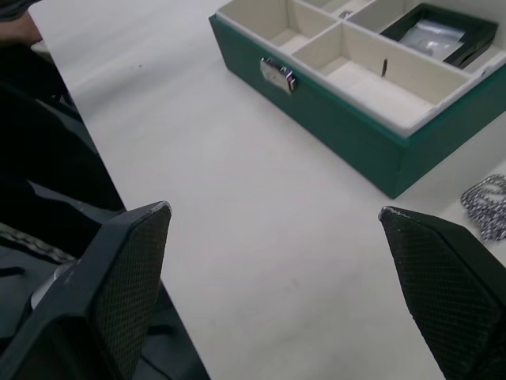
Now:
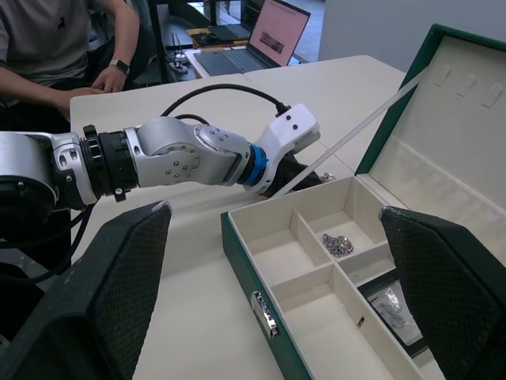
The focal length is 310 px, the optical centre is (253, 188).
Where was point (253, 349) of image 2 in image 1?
[281, 130]
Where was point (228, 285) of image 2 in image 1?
[240, 93]
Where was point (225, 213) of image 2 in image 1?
[213, 16]
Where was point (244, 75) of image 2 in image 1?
out of view
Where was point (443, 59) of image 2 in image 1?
out of view
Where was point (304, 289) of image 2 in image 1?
[318, 65]
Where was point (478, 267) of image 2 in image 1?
on the gripper
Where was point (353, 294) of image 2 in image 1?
[369, 41]
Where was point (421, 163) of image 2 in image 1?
out of view
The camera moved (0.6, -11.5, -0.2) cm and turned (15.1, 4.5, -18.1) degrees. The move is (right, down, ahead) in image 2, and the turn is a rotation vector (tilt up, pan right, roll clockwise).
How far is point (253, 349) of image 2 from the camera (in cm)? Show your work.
Same point in image 1: (281, 130)
Lens distortion: small
Without the rotation = (281, 130) rotated by (-15.1, -4.5, 18.1) degrees = (260, 219)
Shift in y = 219 - 349 = -130 px
Pixels from centre = 219 - 188 = 31 px
Depth = (focal length * move down - pixels from centre * move ahead) / shift = (310 * (-11.5) - 31 * (-0.2)) / (-130) = (-3565 - (-6.2)) / (-130) = -3558.8 / (-130) = 27.4 cm
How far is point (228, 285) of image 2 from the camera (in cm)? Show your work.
Same point in image 1: (240, 93)
Lens distortion: small
Without the rotation = (240, 93) rotated by (-15.1, -4.5, 18.1) degrees = (233, 173)
Shift in y = 173 - 285 = -112 px
Pixels from centre = 173 - 188 = -15 px
Depth = (focal length * move down - pixels from centre * move ahead) / shift = (310 * (-11.5) - (-15) * (-0.2)) / (-112) = (-3565 - 3) / (-112) = -3568 / (-112) = 31.9 cm
